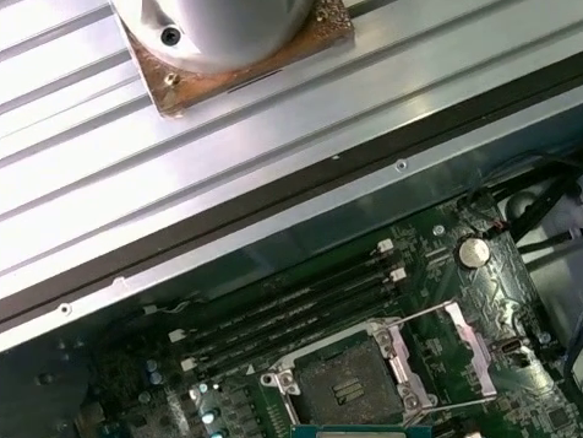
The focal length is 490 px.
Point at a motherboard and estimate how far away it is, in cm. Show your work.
Pixel: (414, 324)
Endpoints: (95, 395), (556, 366)
Size in pixels = sqrt((556 - 95)**2 + (395 - 366)**2) = 462 px
Real size ~ 30.6 cm
Distance from the camera = focal length * real size / size in pixels = 490 * 30.6 / 462 = 32.5 cm
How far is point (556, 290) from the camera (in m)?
0.34
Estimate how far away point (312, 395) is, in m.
0.32
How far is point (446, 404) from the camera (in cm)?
32.2
